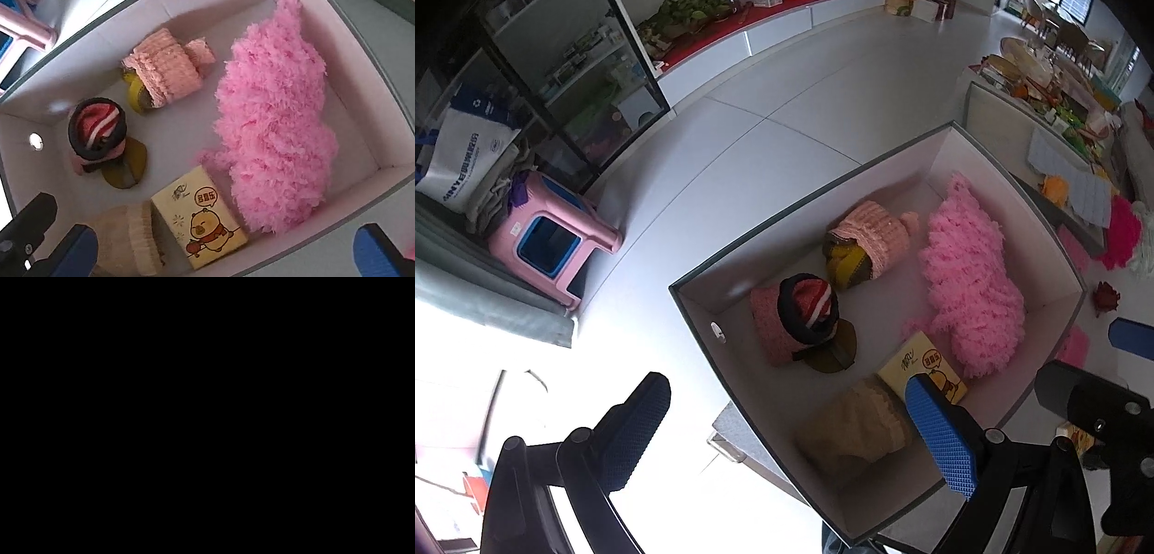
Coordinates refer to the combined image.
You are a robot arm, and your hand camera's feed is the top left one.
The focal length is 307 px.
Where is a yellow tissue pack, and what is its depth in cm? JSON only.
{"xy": [200, 215], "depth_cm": 23.6}
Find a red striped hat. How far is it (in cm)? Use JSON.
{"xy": [97, 128], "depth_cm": 24.0}
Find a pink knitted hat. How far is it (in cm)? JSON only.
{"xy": [162, 66], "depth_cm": 22.7}
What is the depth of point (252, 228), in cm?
21.4
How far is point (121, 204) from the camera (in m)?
0.270
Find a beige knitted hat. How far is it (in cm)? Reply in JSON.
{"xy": [128, 240], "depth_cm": 21.9}
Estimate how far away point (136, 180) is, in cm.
26.3
